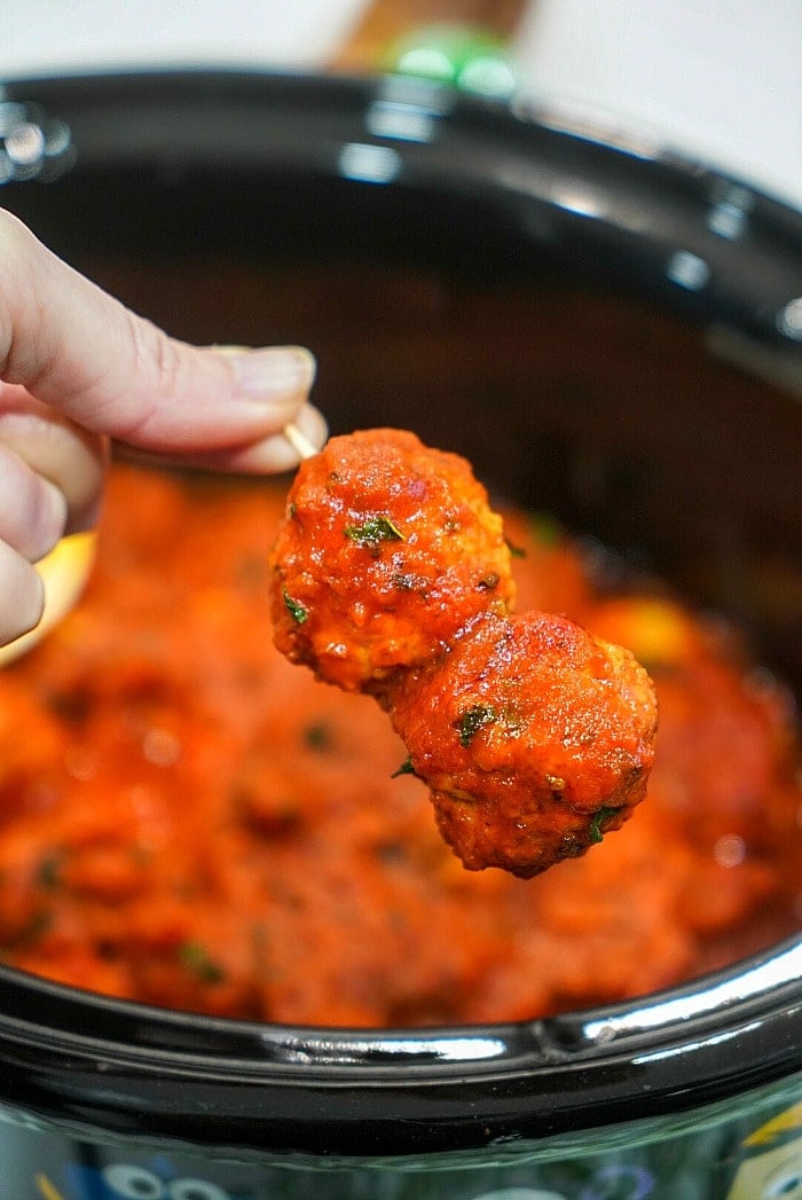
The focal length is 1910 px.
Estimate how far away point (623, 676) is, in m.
0.280
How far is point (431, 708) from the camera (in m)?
0.284
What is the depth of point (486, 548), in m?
0.294
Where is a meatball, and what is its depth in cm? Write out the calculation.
Pixel: (528, 740)
Edges: (442, 834), (613, 646)
Apparent span = sqrt((613 - 442)^2 + (834 - 646)^2) = 254 px
Actual span ≈ 3.7 cm
Depth = focal length * actual span / apparent span = 1910 * 3.7 / 254 = 27.8 cm
